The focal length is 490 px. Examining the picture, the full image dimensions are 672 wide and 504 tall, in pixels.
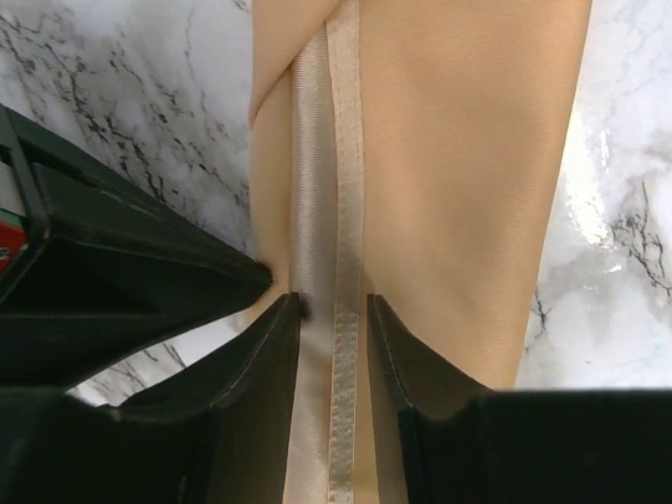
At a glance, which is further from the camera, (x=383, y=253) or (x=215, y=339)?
(x=215, y=339)

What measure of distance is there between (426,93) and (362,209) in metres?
0.040

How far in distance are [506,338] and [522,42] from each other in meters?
0.091

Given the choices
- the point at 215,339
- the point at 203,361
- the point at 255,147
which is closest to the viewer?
the point at 203,361

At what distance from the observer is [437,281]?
15.7 cm

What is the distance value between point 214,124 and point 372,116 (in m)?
0.050

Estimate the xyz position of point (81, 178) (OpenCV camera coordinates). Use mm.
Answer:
(-59, -17, 114)

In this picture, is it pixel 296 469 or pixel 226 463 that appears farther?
pixel 296 469

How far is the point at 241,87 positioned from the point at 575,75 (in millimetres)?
99

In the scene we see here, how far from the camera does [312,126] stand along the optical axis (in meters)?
0.148

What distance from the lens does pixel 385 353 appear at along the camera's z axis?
0.097m

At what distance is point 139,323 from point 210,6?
0.094 m

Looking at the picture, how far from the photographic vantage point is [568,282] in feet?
0.521

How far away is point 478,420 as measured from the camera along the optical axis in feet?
0.106

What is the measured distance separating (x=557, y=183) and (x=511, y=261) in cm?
2.8

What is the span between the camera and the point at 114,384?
0.626ft

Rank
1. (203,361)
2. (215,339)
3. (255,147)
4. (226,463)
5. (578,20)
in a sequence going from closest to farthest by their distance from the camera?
(226,463)
(203,361)
(578,20)
(255,147)
(215,339)

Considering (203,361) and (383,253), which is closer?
(203,361)

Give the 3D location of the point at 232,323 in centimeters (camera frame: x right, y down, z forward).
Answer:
(-3.7, 2.6, 17.7)

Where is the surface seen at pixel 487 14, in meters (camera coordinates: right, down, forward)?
(0.043, -0.067, 0.134)

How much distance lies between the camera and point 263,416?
0.091m

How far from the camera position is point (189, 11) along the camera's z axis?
0.476 ft

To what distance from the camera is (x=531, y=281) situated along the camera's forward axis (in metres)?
0.154
